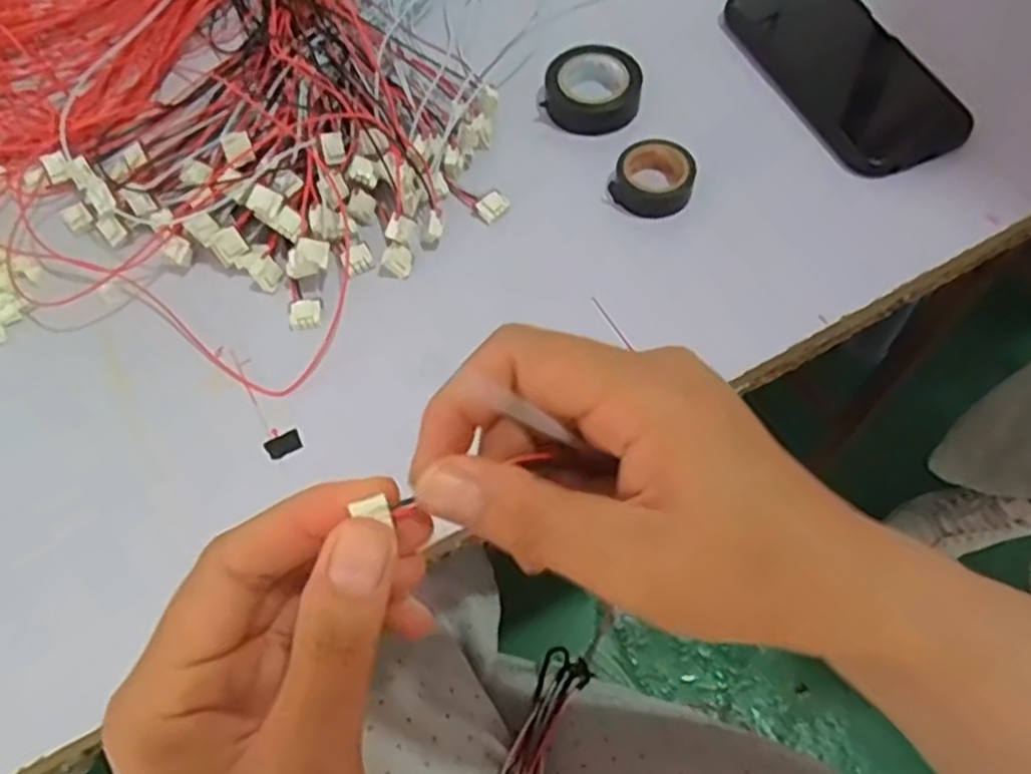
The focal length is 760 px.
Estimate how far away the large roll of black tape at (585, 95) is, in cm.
48.2
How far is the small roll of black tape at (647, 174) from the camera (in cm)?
44.7
